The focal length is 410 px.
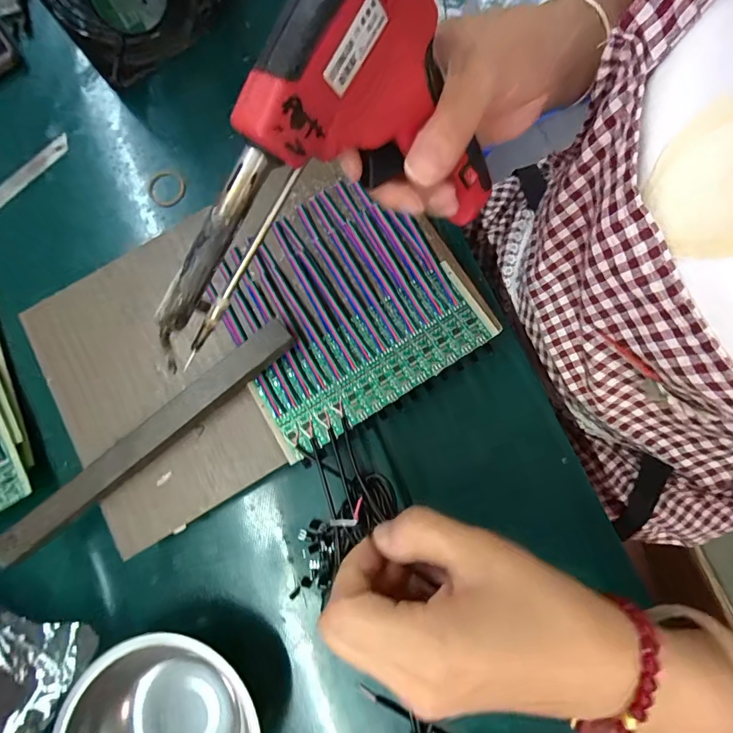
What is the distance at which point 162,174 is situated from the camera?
0.364 meters

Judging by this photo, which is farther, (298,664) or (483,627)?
(298,664)

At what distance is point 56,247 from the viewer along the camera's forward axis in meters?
0.353

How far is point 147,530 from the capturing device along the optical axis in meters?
0.277

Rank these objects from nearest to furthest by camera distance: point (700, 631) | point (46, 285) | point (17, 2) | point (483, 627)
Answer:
point (483, 627)
point (700, 631)
point (46, 285)
point (17, 2)

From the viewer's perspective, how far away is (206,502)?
0.277 meters

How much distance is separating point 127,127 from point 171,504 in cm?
33.7

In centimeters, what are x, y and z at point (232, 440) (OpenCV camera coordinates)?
(-9.3, 5.1, 28.4)

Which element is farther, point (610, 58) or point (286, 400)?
point (286, 400)

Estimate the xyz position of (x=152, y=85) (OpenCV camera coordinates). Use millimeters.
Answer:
(-199, -262, 383)

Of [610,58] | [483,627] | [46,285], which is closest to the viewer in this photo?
[483,627]

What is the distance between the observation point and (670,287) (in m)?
0.195

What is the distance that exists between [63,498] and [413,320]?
0.855 ft

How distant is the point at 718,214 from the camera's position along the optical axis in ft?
0.580

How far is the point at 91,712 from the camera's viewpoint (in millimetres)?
262

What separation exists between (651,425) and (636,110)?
200mm

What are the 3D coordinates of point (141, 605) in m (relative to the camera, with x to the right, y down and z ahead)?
(-0.164, 0.174, 0.301)

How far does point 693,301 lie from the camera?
18.7 centimetres

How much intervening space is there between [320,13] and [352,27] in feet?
0.042

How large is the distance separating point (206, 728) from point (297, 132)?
362mm

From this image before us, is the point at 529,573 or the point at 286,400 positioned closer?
the point at 529,573

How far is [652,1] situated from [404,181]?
0.132 m

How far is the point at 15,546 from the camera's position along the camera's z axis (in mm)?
266
